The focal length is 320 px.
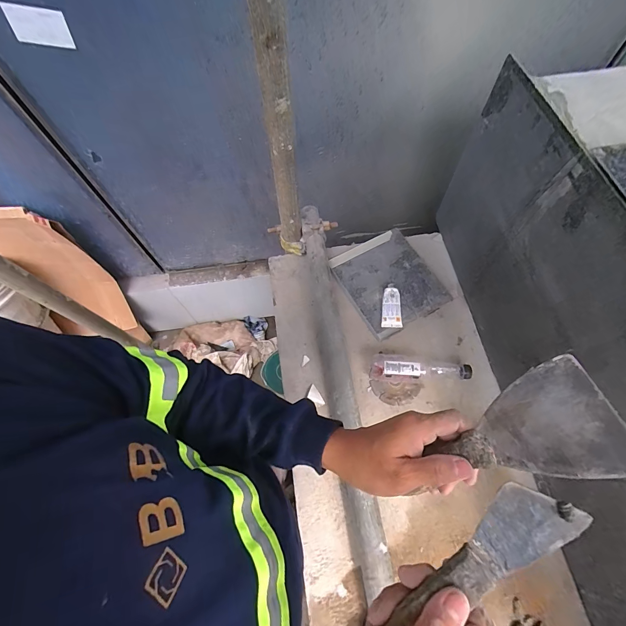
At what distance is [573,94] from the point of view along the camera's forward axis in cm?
48.6

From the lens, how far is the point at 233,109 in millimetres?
776

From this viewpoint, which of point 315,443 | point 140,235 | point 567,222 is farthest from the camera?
point 140,235

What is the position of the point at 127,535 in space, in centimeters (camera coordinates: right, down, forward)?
(-10.5, 12.5, 18.4)

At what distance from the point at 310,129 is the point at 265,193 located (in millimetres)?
249

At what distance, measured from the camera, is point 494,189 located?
587mm

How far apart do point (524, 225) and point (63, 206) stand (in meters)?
1.169

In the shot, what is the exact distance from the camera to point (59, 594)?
14.7 cm

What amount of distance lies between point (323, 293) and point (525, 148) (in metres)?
0.445

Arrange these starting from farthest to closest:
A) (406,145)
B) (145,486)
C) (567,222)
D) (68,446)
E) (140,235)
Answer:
1. (140,235)
2. (406,145)
3. (567,222)
4. (145,486)
5. (68,446)

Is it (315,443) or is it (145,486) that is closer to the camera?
(145,486)

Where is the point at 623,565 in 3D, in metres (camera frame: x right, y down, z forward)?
(0.422, 0.344, 0.435)

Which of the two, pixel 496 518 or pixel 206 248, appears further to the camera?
pixel 206 248

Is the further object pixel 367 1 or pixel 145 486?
pixel 367 1

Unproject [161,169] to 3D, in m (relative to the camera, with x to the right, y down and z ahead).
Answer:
(-0.434, -0.414, 0.926)

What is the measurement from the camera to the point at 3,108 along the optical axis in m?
0.689

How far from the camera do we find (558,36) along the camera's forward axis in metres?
0.705

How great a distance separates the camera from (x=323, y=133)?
2.747 ft

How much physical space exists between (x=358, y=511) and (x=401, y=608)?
324mm

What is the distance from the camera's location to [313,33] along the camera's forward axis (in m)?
0.621

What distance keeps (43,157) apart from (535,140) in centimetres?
105.8

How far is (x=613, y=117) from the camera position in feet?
1.509

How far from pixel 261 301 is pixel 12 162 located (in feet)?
2.925
